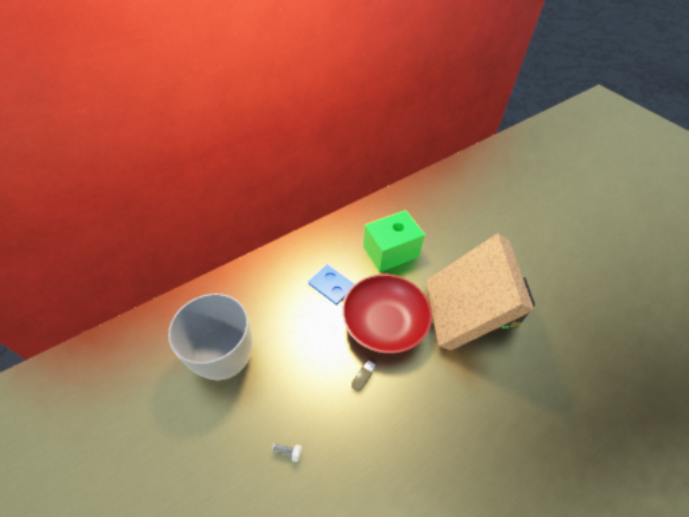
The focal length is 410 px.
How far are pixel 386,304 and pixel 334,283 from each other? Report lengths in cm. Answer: 9
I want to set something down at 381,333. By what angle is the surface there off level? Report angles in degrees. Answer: 1
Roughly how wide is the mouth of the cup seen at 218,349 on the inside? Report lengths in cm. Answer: 9
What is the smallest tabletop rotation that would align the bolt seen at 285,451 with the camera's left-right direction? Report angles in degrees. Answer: 13
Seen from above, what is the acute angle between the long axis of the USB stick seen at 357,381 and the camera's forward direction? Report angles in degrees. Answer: 33
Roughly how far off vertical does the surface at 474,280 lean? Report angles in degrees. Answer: 35
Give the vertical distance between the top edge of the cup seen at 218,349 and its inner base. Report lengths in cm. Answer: 8
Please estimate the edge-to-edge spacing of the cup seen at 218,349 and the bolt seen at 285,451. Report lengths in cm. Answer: 10
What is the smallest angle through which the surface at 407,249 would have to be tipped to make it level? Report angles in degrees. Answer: 89
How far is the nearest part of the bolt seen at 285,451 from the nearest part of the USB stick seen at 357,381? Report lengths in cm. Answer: 10
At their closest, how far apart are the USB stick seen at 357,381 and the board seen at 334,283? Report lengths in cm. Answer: 10
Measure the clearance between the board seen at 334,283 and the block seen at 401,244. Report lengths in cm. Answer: 5
